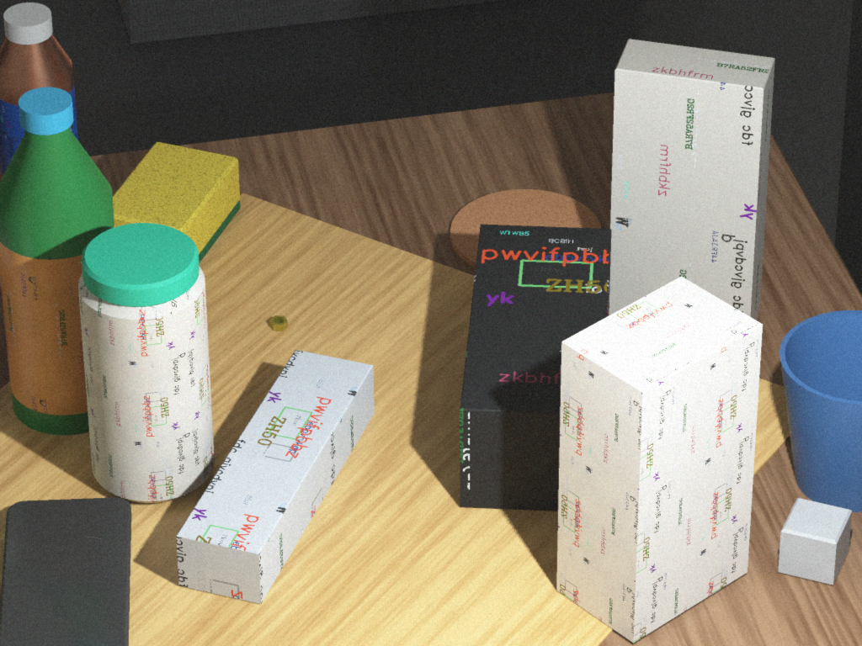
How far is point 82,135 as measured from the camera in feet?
11.569

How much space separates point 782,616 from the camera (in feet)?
6.327

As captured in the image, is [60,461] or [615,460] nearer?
[615,460]

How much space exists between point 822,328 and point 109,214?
414 millimetres

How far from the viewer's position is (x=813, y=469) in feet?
6.538

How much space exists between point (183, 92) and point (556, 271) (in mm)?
1568

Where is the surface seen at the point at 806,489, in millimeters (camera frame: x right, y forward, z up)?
(215, 2011, -95)

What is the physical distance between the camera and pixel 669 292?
1880 mm

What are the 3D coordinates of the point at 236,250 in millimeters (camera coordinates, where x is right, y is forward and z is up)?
(-123, 2219, 46)

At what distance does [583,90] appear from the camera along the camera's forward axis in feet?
11.784

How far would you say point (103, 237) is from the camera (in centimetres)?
195.8

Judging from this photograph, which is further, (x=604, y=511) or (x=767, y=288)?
(x=767, y=288)

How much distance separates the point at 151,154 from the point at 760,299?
0.399 metres

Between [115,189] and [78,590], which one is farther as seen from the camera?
[115,189]

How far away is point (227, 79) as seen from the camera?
3.613m

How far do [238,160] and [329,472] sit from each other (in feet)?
1.176

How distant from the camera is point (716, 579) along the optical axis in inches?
76.27
